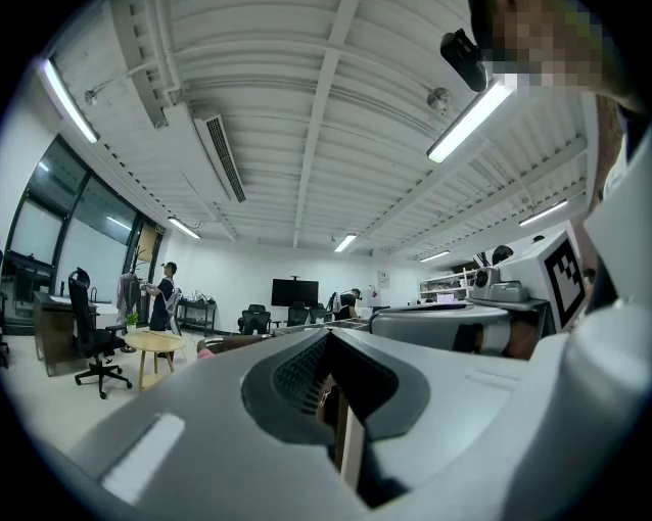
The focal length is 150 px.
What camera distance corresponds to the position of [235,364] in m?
0.06

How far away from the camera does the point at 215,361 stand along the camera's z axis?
6.0cm

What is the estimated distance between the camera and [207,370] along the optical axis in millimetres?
55

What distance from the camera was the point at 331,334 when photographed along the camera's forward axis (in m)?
0.10

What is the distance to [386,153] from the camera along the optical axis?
6.005 ft

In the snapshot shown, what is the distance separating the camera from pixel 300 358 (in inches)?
3.01

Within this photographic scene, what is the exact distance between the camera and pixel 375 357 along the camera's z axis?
70 millimetres

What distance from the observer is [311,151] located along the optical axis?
174.0 centimetres

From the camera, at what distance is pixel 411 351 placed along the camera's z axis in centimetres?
6.8
